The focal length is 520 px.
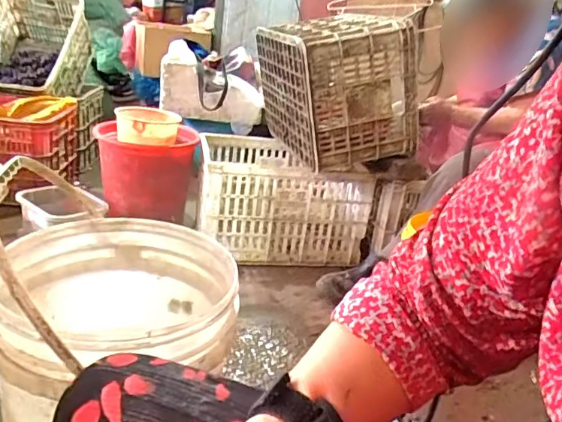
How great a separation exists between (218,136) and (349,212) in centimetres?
52.4

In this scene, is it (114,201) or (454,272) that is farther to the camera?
(114,201)

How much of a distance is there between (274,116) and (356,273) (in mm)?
595

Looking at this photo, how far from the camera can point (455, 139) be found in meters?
1.667

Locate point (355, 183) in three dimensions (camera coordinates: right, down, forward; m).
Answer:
(0.223, -0.082, 1.542)

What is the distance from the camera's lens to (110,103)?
2.622 metres

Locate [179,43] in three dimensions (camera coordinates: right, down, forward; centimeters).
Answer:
(-37.4, -62.2, 191.3)

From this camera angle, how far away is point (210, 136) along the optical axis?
1.751 m

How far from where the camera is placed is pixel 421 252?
325 millimetres

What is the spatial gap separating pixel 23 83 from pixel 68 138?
1.029 ft

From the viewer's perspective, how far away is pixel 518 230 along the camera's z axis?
0.824 ft

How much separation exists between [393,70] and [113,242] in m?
0.824

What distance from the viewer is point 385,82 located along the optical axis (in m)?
1.297

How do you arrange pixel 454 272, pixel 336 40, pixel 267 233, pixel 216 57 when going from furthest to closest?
pixel 216 57 > pixel 267 233 > pixel 336 40 > pixel 454 272

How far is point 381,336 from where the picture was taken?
328 millimetres

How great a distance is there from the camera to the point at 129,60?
2.546 meters

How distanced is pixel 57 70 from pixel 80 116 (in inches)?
7.86

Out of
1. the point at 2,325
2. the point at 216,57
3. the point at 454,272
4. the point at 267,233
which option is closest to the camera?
the point at 454,272

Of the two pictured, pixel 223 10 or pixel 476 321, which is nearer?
pixel 476 321

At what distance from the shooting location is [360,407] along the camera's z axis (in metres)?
0.318

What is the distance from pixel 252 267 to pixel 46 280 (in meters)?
0.823

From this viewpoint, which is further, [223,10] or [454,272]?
[223,10]

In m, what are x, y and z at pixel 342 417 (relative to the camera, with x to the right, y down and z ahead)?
(0.037, 0.124, 0.313)
